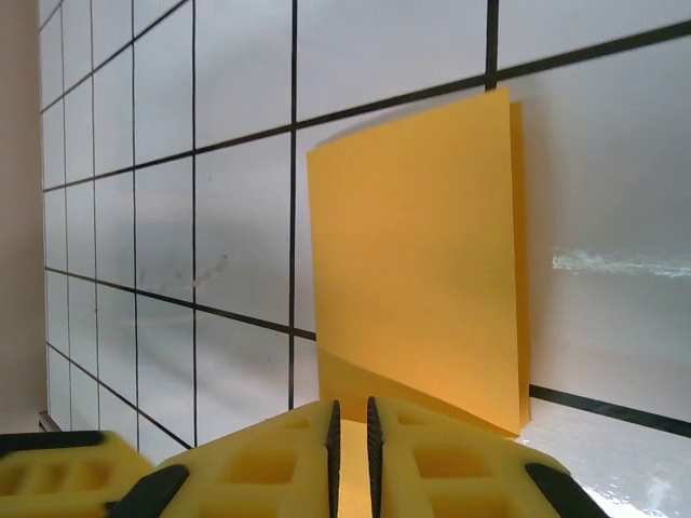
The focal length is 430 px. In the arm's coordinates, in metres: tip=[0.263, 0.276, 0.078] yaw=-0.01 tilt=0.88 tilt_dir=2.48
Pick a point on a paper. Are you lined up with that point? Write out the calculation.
Paper: pixel (421, 260)
Spot straight below the gripper: (490, 368)
Offset right in the image ≈ -0.025 m
Offset up in the image ≈ 0.036 m
Image right, in the arm's axes = (cos(yaw), sin(yaw)) = (cos(-0.01), sin(-0.01)) = (1.000, -0.010)
Image up, in the arm's axes = (-sin(yaw), cos(yaw)) = (0.010, 1.000)
Move = offset right * image right + offset up * image up = -0.025 * (1.000, -0.010) + 0.036 * (0.010, 1.000) = (-0.025, 0.036) m
New position = tip + move = (0.263, 0.276) + (-0.025, 0.036) = (0.238, 0.312) m
Length of the move = sqrt((-0.025)^2 + 0.036^2) = 0.044 m
Lined up (within 0.02 m)? 0.044 >= 0.02, so no
